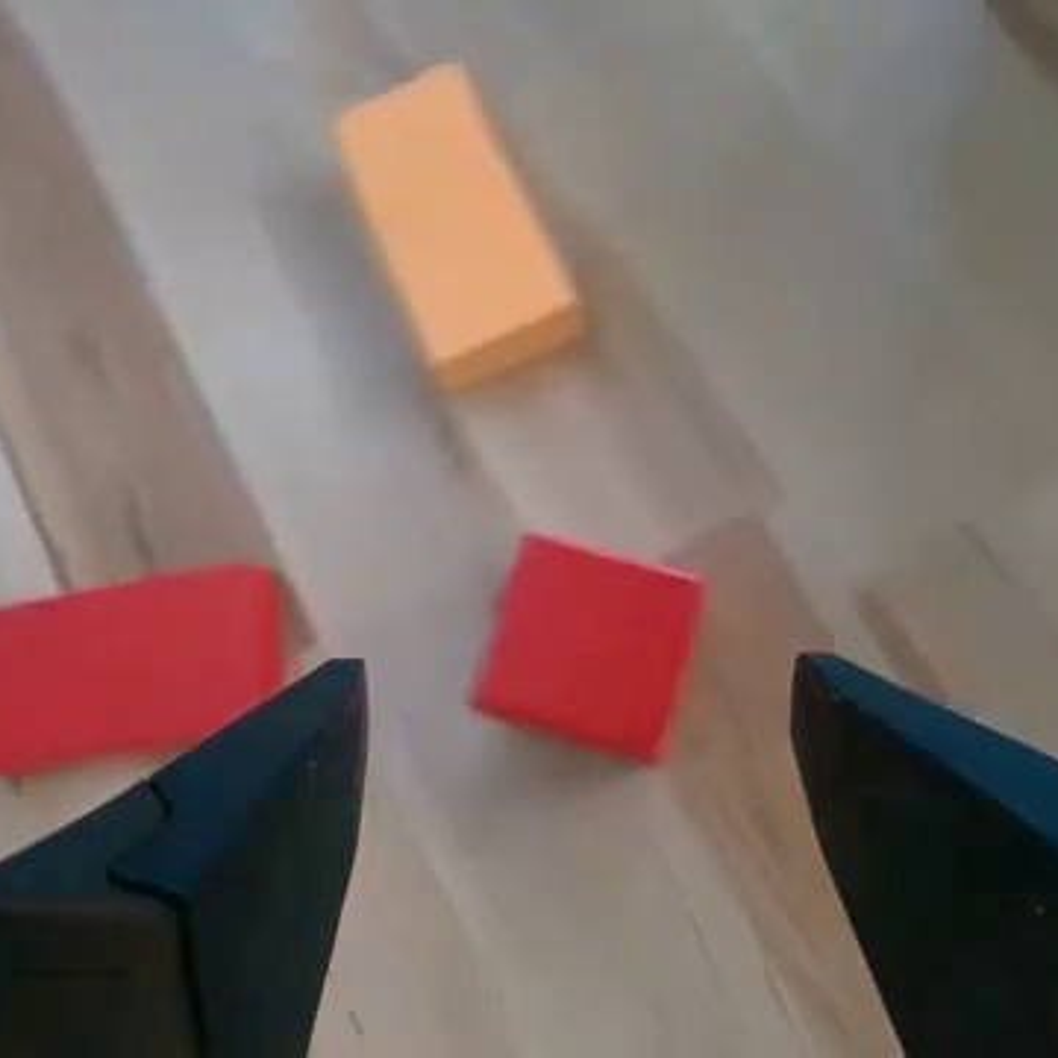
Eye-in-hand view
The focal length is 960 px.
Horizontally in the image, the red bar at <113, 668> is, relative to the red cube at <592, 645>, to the left.
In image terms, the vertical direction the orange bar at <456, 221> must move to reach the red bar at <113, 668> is down.
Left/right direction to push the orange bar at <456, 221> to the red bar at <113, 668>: left.
